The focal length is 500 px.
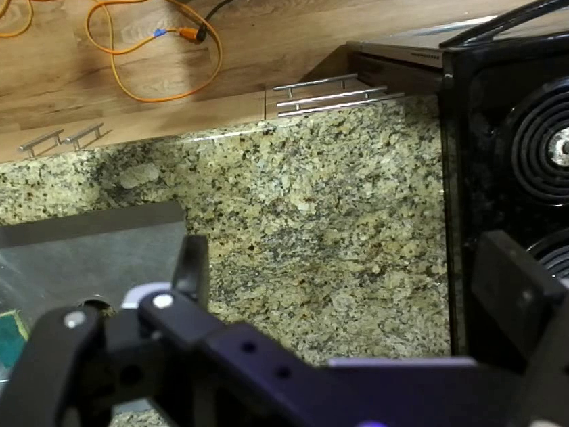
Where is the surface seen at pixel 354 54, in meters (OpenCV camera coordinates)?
(0.205, -0.472, 1.481)

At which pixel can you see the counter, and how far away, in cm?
[325,231], 79.0 cm

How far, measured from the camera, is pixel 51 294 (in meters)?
0.998

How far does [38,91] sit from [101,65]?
238 mm

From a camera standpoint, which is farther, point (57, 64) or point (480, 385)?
point (57, 64)

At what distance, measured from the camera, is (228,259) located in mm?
801

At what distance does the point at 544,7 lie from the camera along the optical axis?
27.18 inches

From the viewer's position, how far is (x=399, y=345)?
85.8 centimetres

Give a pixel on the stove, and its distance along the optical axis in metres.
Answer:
(480,184), 0.708 metres

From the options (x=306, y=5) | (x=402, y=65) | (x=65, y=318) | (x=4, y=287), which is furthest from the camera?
(x=306, y=5)

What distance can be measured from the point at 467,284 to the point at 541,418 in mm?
732

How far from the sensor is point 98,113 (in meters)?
1.642

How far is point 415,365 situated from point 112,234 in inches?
36.58

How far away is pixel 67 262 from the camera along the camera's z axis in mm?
978

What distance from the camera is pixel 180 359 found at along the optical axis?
10.0 centimetres

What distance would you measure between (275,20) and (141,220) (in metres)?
0.898

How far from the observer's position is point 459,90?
672 mm

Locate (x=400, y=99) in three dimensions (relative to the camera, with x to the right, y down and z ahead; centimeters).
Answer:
(16.8, -16.7, 73.3)

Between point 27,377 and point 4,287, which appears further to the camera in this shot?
point 4,287

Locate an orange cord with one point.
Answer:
(189,33)
